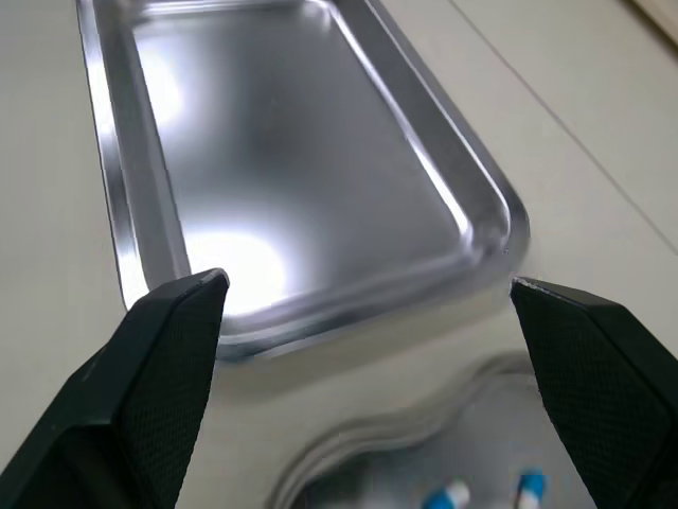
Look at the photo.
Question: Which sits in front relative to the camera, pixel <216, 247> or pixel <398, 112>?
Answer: pixel <216, 247>

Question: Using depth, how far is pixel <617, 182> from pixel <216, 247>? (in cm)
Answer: 27.0 centimetres

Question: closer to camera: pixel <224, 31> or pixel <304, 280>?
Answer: pixel <304, 280>

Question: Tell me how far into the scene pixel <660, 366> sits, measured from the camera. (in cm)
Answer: 6.2 centimetres

